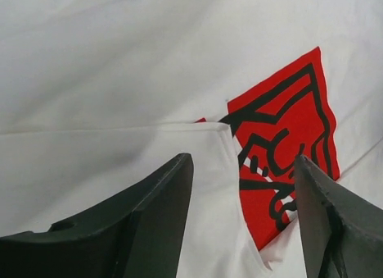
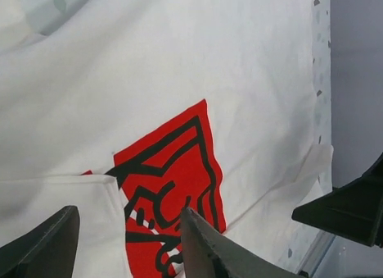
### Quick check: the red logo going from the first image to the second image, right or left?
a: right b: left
b

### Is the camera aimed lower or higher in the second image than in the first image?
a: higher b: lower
a

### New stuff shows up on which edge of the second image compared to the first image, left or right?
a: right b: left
a

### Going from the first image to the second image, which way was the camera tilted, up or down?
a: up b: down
a

